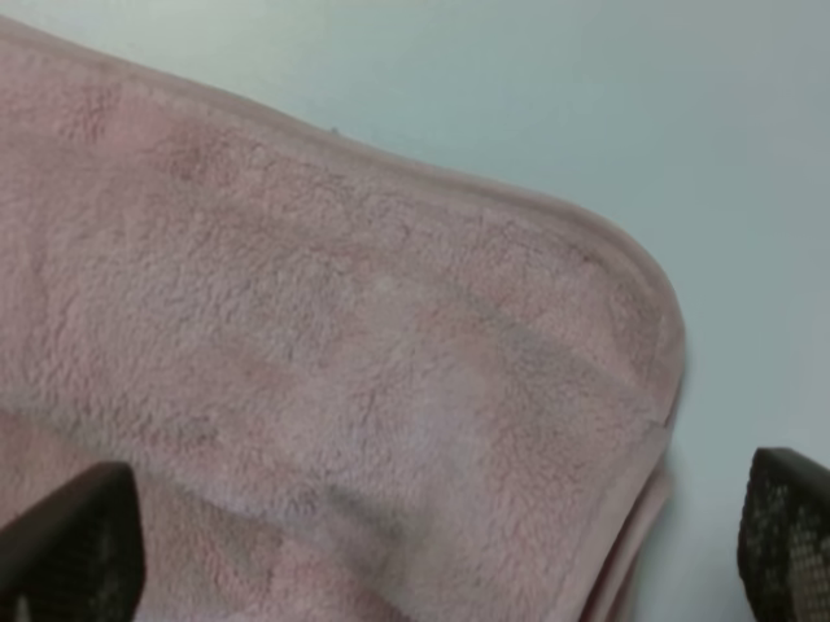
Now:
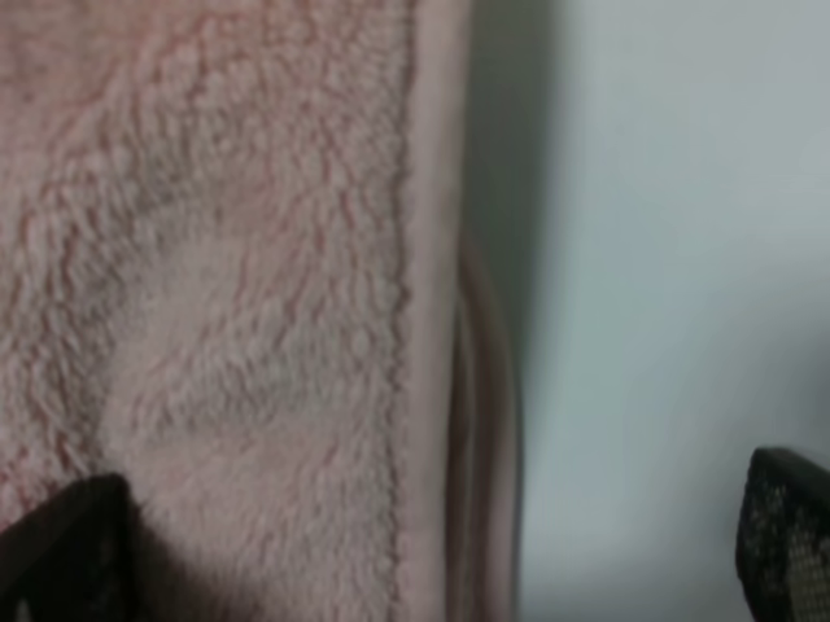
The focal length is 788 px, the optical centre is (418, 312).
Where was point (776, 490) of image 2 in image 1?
on the gripper
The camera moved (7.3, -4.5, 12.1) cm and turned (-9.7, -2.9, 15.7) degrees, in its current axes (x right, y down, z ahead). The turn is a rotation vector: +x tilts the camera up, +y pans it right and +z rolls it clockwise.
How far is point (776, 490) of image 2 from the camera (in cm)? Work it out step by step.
Match in image 1: it moves with the camera, so can't triangulate
Depth by eye ≈ 10.3 cm
